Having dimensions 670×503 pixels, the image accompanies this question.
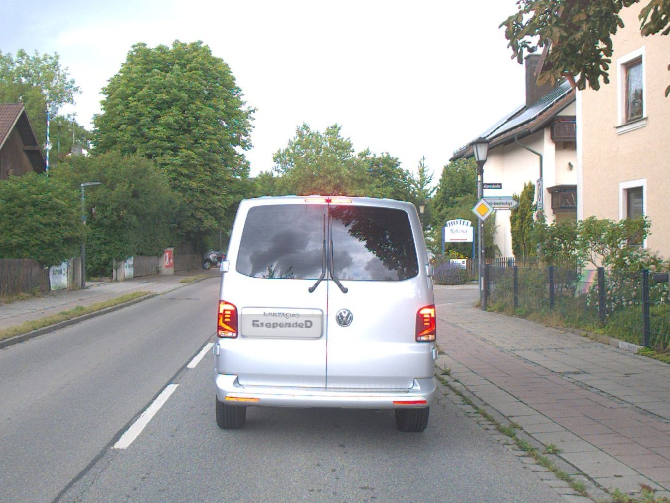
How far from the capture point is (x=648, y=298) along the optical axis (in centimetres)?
1364

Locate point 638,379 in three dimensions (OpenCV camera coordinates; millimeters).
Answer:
(3524, 1419, 9416)

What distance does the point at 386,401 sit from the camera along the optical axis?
611cm

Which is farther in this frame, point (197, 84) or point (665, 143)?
point (197, 84)

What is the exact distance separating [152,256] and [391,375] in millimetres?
39171

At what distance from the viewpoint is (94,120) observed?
1956 inches

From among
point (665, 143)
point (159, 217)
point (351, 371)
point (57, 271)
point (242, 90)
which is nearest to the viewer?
point (351, 371)

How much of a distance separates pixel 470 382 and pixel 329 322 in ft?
13.3

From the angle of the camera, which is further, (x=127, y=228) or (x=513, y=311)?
(x=127, y=228)

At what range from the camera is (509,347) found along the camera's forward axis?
1287 cm

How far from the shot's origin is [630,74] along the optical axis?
1906cm

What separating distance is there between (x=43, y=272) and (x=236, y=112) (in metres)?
29.9

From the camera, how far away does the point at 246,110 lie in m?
54.8

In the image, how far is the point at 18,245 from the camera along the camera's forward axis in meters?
23.6

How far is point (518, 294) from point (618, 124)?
4.76m

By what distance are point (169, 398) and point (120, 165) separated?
36.1 m

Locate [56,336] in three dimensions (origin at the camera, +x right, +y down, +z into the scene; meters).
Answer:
(-4.97, 1.45, 13.93)

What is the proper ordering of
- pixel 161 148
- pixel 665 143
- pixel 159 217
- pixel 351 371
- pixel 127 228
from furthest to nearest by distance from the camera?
pixel 161 148, pixel 159 217, pixel 127 228, pixel 665 143, pixel 351 371

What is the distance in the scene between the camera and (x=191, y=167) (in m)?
48.4

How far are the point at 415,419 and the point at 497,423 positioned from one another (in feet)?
5.26

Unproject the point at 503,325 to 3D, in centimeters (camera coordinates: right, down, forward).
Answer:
(332, 138, 1587)

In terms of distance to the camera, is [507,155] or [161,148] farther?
[161,148]

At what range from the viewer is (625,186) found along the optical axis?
62.8ft
